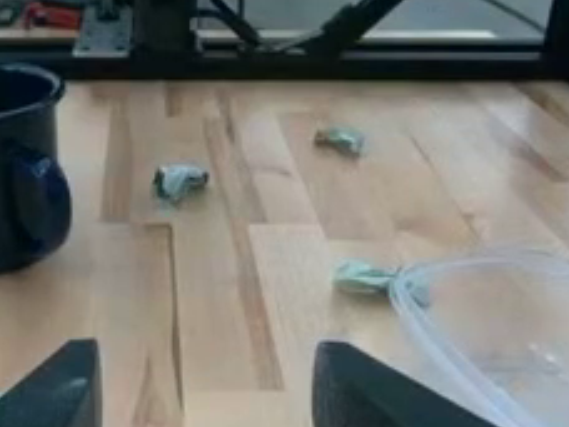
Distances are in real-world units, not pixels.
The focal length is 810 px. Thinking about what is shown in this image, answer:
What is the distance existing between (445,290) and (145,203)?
18.7cm

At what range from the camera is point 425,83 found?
750 mm

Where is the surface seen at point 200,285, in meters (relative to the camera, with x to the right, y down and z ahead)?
(-0.046, 0.039, 0.432)

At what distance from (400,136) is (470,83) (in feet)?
0.497

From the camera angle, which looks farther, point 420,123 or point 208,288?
point 420,123

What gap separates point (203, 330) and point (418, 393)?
31.1 cm

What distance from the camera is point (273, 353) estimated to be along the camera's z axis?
0.387 m

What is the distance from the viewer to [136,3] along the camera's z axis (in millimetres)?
714

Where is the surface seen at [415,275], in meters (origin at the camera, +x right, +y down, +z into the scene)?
(0.067, 0.033, 0.447)

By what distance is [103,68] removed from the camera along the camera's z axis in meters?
0.711

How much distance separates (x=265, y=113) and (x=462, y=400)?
0.348m

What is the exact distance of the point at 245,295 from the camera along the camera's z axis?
42.7cm

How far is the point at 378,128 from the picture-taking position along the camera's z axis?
646mm

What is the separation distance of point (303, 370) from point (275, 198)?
0.172 meters

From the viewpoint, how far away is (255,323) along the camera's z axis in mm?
407

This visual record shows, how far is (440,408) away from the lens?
0.288 feet

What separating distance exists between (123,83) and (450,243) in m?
0.330

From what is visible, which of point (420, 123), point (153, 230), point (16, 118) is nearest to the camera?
point (16, 118)

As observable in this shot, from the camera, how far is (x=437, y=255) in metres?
0.484

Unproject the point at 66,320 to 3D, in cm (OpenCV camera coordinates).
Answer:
(-10.9, 5.4, 39.1)

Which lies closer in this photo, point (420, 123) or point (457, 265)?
point (457, 265)

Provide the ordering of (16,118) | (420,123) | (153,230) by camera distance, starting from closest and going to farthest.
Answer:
(16,118) < (153,230) < (420,123)
